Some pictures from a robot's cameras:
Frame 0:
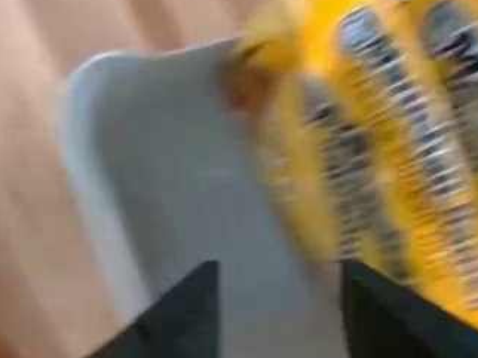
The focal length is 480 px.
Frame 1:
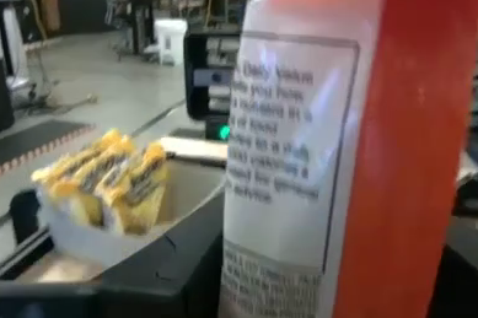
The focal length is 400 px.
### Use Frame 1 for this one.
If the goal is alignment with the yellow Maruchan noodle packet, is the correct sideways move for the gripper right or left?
left

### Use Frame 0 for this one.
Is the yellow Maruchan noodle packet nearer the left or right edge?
right

